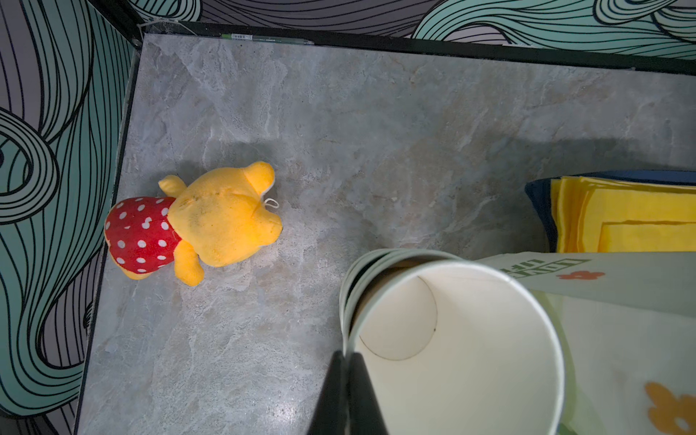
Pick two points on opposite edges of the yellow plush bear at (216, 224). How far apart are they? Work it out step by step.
True size ≈ 18.7 cm
Edges: (106, 241), (277, 216)
Apparent size = sqrt((277 - 106)^2 + (241 - 216)^2) = 173 px
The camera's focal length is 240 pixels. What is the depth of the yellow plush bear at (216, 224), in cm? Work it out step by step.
Depth = focal length * true size / apparent size = 240 * 18.7 / 173 = 25.9 cm
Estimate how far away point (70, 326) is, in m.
0.342
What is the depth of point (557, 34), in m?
0.376
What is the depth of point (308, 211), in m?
0.343
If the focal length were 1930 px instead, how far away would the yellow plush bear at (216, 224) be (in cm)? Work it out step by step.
Depth = focal length * true size / apparent size = 1930 * 18.7 / 173 = 208.6 cm
